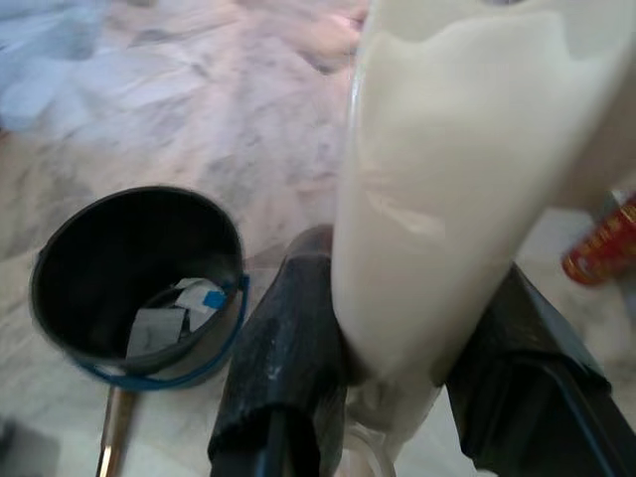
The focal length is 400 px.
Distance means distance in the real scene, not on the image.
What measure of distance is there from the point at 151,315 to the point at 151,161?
425mm

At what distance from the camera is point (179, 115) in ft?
3.708

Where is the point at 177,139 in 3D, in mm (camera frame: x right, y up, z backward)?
(-383, 255, -1073)

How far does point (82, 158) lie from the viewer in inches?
39.70

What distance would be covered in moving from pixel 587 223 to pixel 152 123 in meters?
1.179

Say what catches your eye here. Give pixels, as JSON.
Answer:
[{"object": "pale dustpan handle", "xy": [452, 190]}]

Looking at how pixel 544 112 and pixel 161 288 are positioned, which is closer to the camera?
pixel 544 112

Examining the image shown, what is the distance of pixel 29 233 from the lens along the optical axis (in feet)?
2.901

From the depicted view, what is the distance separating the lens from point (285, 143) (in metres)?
1.093

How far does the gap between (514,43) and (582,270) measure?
0.987 metres

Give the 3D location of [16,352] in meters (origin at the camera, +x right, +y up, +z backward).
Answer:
(-0.580, -0.225, -0.761)

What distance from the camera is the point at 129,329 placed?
0.776 metres

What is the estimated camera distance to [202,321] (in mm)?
793

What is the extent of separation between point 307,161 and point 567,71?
3.290ft

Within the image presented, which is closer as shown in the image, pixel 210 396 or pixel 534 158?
pixel 534 158

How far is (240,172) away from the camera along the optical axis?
1018mm

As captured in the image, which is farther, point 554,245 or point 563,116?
point 554,245

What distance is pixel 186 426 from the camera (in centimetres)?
70.8
